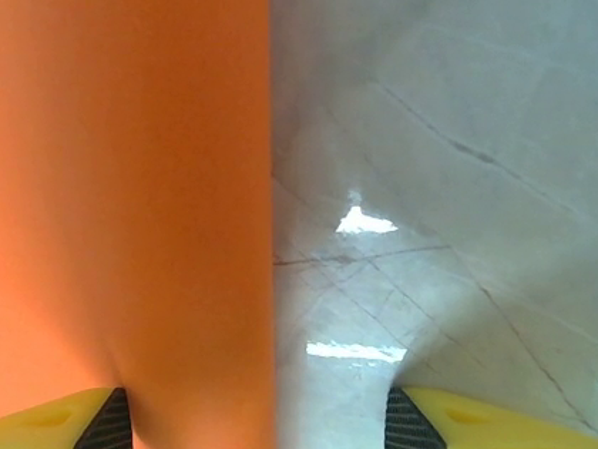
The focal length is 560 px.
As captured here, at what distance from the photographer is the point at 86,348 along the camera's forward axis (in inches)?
3.95

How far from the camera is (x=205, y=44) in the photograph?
6.4 cm

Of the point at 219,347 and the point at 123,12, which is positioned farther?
the point at 219,347

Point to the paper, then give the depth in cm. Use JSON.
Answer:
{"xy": [57, 103], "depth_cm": 7.4}

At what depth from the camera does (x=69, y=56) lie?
2.73 inches

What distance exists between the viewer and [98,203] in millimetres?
81

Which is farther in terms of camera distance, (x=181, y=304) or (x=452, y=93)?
(x=181, y=304)

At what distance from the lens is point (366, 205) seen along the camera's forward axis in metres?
0.074

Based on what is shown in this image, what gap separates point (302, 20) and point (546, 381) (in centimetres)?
6.1

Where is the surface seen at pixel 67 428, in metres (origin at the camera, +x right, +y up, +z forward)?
(-0.031, -0.027, 0.073)

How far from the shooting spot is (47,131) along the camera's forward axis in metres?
0.077

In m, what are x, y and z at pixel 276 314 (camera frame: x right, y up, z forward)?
(-0.004, -0.014, 0.090)

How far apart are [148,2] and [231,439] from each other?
0.078 metres

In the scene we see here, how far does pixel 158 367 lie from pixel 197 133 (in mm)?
45

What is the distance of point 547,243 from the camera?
7.1cm

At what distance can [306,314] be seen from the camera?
0.088m

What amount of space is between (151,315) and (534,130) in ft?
0.203

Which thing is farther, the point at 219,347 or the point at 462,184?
the point at 219,347
